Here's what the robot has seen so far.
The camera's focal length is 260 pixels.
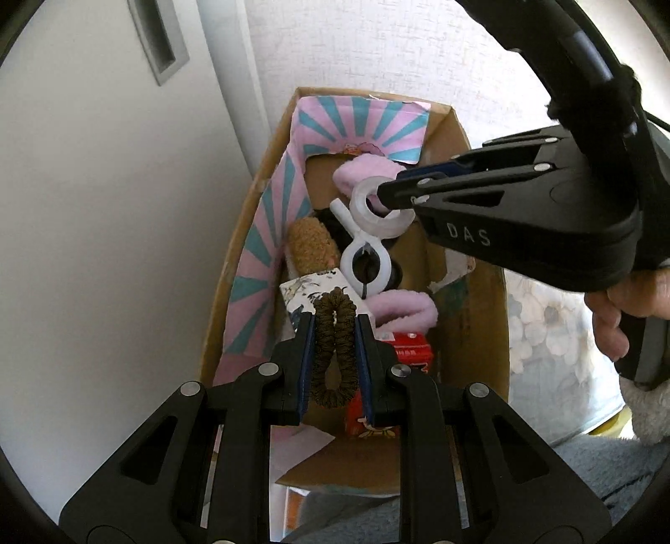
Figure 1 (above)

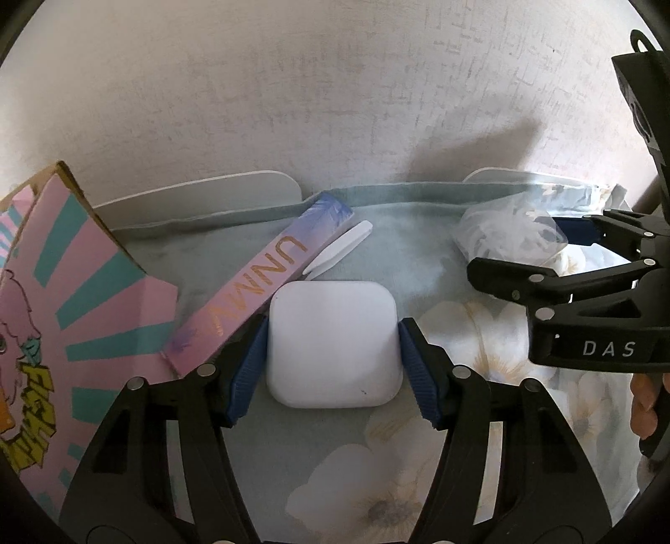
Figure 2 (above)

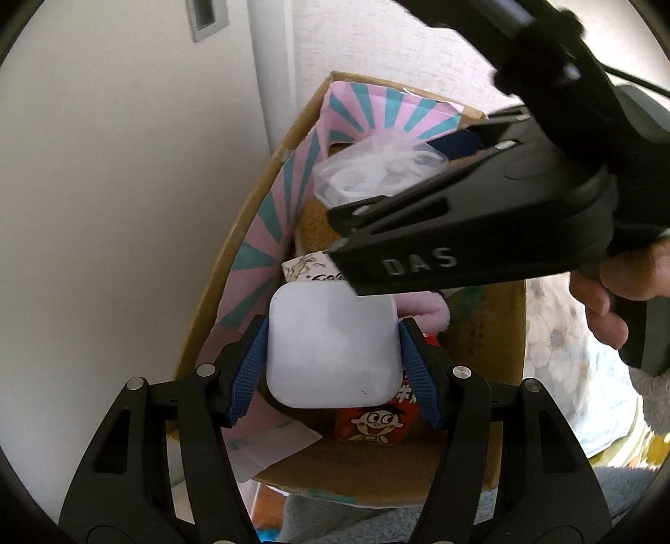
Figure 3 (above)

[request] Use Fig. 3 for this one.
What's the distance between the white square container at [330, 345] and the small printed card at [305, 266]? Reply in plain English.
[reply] The white square container at [330, 345] and the small printed card at [305, 266] are 5.8 centimeters apart.
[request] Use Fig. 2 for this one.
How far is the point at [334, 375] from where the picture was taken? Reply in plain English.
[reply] The depth of the point at [334, 375] is 10.7 centimeters.
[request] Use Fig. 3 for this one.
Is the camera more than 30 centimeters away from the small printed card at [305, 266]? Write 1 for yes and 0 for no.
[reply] 0
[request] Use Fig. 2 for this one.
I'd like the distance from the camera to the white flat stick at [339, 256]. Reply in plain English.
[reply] The camera depth at the white flat stick at [339, 256] is 16.0 centimeters.
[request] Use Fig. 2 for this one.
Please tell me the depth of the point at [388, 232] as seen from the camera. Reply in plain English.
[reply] Along the camera's viewing axis, the point at [388, 232] is 17.5 centimeters out.
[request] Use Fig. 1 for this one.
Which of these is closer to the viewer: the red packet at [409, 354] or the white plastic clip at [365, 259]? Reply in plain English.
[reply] Looking at the red packet at [409, 354] and the white plastic clip at [365, 259], what sits nearer the lens is the red packet.
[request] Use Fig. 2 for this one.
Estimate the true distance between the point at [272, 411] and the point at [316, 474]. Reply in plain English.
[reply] A straight line from the point at [272, 411] to the point at [316, 474] would be 4.3 centimeters long.
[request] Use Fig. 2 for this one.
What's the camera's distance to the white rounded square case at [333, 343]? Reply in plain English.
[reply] The white rounded square case at [333, 343] is at a depth of 11.3 centimeters.
